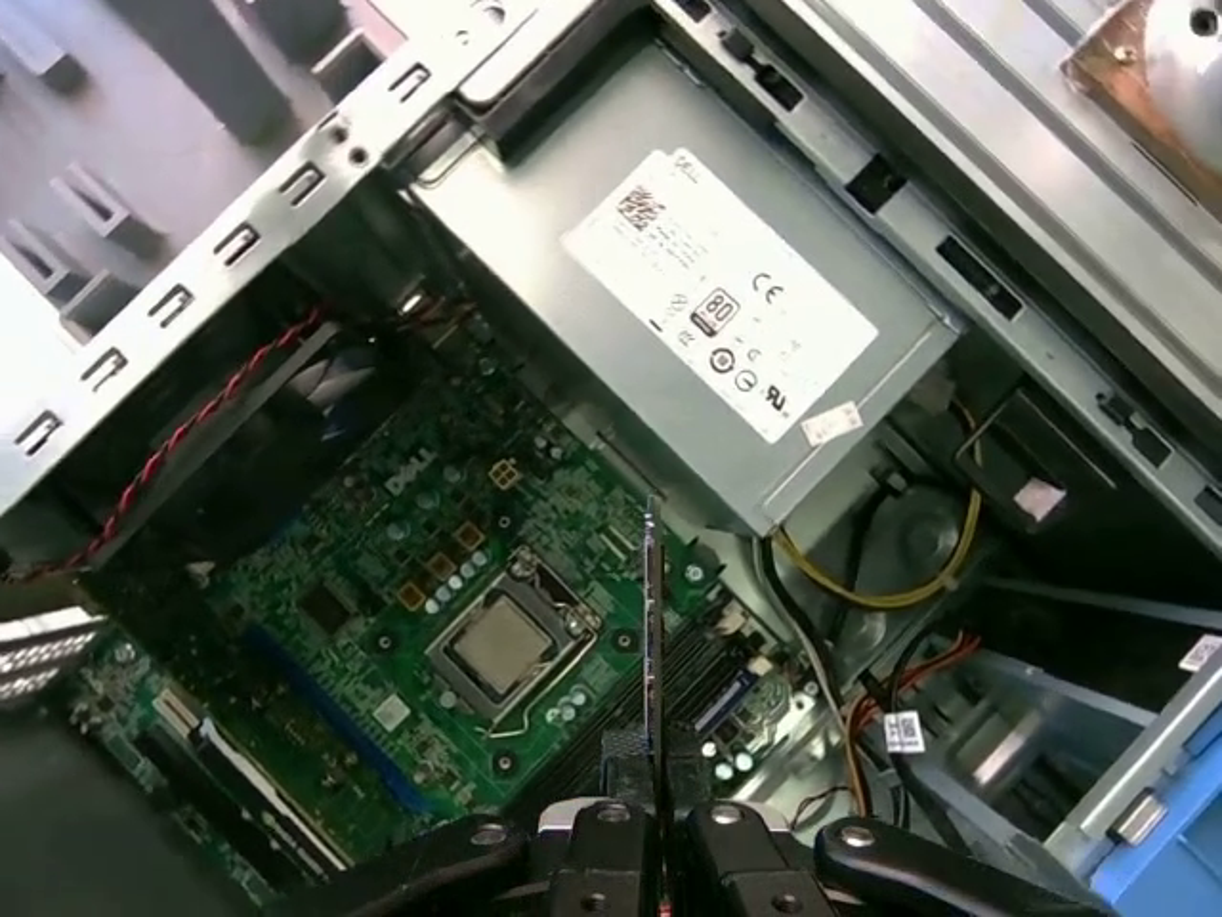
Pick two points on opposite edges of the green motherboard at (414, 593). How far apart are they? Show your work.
True size: about 17.9 cm
Endpoints: (234, 746), (587, 447)
Apparent size = sqrt((587 - 234)^2 + (746 - 447)^2) = 463 px
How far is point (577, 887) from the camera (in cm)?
9.2
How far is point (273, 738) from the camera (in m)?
0.28
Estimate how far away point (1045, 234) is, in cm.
18.3
